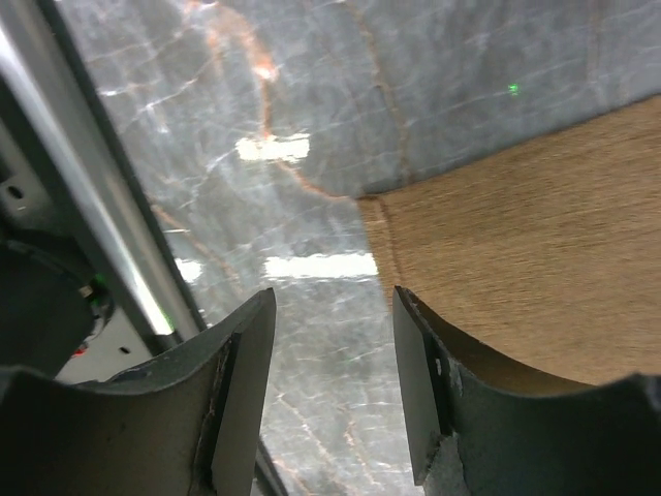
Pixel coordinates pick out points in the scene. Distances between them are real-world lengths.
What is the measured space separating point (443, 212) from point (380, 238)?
0.090 feet

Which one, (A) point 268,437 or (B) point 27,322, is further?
(A) point 268,437

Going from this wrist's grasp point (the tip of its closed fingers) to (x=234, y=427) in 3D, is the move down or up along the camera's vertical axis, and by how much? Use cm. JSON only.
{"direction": "down", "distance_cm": 2.3}

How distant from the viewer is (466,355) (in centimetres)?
8.8

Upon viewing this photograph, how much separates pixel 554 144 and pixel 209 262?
149 millimetres

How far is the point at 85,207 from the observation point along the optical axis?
6.87 inches

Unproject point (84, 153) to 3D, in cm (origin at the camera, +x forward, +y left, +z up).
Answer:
(16.1, 10.1, 3.9)

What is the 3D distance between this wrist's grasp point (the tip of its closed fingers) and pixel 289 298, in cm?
5.1

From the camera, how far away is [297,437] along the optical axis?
27.9 centimetres

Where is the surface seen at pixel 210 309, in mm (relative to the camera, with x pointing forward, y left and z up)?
(209, 65, -31)

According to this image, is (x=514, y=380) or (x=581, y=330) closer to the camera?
(x=514, y=380)

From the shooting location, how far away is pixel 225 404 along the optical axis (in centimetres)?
8.6

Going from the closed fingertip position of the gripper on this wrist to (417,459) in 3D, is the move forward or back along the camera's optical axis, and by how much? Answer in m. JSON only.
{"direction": "back", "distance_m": 0.044}

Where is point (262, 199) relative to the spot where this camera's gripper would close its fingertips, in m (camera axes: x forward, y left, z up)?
(0.014, 0.028, 0.039)

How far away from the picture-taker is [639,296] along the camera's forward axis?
6.61 inches

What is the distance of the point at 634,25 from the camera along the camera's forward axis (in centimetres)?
11.2

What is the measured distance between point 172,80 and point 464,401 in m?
0.13

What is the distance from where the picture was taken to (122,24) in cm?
12.9

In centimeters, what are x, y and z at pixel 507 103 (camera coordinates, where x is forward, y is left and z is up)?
(12.9, -5.5, 4.7)

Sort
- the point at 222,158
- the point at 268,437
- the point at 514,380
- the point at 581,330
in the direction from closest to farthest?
the point at 514,380, the point at 222,158, the point at 581,330, the point at 268,437

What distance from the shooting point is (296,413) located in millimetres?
260

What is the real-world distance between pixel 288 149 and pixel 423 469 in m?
0.11

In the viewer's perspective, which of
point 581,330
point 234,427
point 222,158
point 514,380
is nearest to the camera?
point 514,380

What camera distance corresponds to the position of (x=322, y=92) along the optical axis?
13.4 centimetres

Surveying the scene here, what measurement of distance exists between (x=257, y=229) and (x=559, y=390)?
0.13 meters

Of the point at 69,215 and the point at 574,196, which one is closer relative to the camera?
the point at 574,196

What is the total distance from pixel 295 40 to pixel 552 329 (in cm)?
16.3
